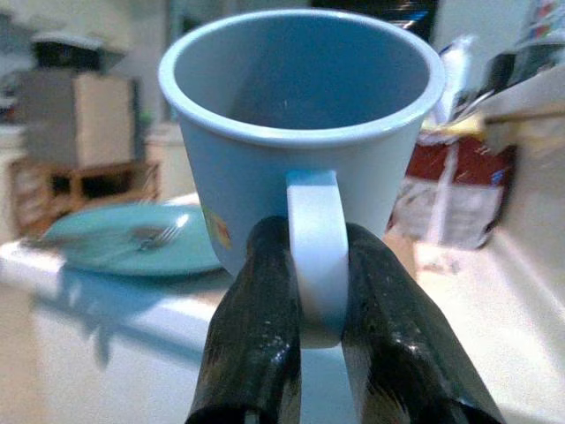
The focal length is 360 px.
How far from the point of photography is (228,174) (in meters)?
0.095

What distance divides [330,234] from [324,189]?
0.48 inches

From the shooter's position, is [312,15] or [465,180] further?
[465,180]

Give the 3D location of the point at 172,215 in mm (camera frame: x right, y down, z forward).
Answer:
(-154, 12, 504)

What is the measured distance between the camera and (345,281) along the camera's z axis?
0.245 feet

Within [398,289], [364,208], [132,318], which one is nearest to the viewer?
[398,289]

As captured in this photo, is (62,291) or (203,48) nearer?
(203,48)

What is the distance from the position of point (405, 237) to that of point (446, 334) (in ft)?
1.770

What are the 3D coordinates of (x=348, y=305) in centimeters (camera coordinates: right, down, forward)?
(1.4, 2.1, 7.4)

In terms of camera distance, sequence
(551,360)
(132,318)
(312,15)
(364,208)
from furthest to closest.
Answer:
(132,318)
(551,360)
(312,15)
(364,208)

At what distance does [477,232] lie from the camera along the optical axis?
530 millimetres

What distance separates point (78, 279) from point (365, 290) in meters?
0.372

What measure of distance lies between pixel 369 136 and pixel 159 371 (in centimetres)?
37.0

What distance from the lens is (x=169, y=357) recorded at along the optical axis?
1.160 ft

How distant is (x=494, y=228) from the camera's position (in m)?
0.529

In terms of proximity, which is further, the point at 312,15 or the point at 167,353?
the point at 167,353

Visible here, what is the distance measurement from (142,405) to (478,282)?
1.355ft

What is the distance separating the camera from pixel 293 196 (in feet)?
0.272

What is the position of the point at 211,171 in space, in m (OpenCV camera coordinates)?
(-0.020, -0.010, 0.100)

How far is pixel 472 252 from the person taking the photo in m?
0.534

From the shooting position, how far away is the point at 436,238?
0.549 metres

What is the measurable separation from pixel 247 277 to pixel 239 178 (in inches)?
1.32

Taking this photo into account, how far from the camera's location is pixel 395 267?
71mm
